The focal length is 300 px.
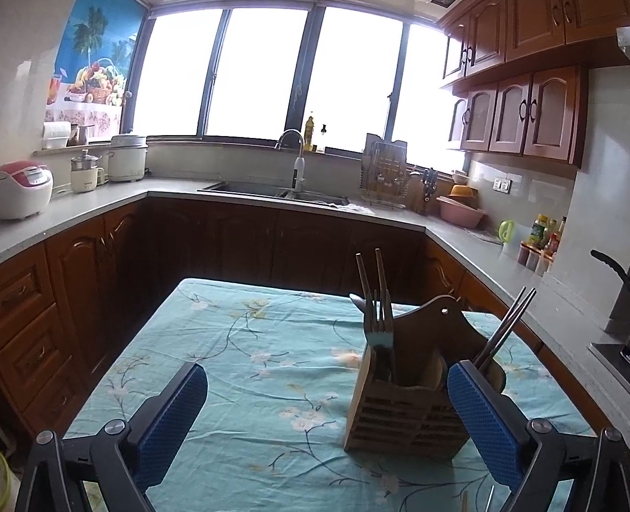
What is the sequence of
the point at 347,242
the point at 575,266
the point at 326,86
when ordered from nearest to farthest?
the point at 575,266 → the point at 347,242 → the point at 326,86

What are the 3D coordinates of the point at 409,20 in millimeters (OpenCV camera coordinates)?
(625, -1620, 1544)

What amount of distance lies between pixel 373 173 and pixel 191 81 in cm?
136.0

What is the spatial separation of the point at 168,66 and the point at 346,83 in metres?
1.242

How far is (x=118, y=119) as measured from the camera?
1574mm

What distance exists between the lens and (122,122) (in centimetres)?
163.1

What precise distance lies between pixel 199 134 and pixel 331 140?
850 mm

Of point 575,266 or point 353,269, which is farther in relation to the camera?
point 353,269

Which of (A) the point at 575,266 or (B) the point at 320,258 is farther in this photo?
(B) the point at 320,258

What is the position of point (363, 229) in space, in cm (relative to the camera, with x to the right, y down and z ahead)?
(19.9, -11.0, 124.8)

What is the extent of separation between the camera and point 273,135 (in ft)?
5.909

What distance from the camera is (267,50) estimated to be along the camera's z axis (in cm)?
165.9

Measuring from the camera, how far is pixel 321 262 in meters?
1.280

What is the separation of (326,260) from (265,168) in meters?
0.766

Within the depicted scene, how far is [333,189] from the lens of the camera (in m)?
1.714

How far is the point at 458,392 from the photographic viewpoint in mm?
93

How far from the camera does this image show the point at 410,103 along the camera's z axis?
175.2 cm

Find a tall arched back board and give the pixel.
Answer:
(425,327)
